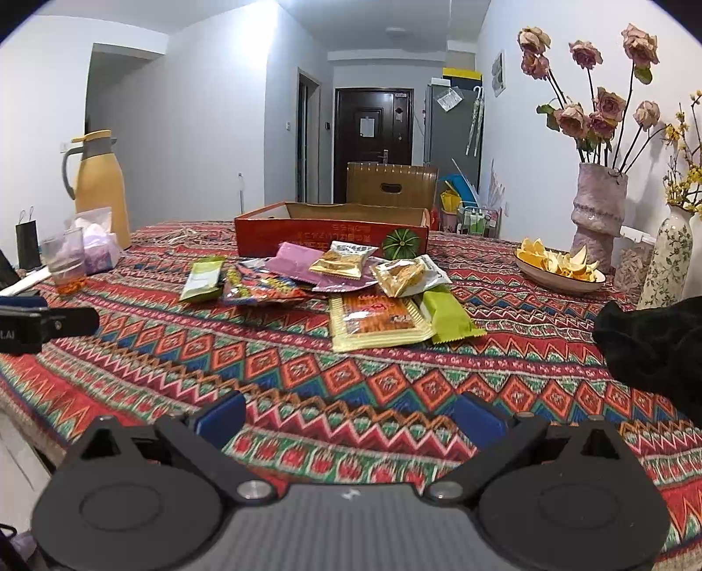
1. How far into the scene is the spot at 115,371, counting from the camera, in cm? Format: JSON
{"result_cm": 24}
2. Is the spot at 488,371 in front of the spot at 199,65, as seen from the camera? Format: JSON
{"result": true}
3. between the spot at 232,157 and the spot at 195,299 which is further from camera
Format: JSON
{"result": "spot at 232,157"}
